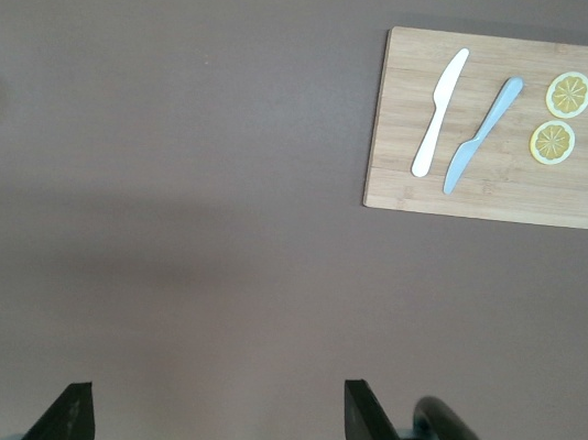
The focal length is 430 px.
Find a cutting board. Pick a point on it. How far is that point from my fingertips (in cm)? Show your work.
Where the fingertips would meet: at (218, 387), depth ≈ 16.4 cm
Cutting board: at (504, 186), depth ≈ 59.3 cm
Ahead = object depth - fingertip depth = 59.3 - 16.4 = 42.9 cm
Right of the fingertips ≈ 37.3 cm
Down from the fingertips ≈ -12.5 cm
Total distance = √(ahead² + right² + down²) = √(42.9² + 37.3² + (-12.5)²) = 58.2 cm
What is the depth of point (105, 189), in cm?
61.1
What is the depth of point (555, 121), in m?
0.577
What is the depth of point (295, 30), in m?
0.567
